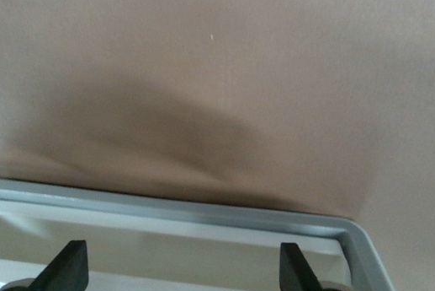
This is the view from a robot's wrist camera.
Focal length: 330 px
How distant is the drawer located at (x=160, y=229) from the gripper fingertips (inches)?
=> 2.1
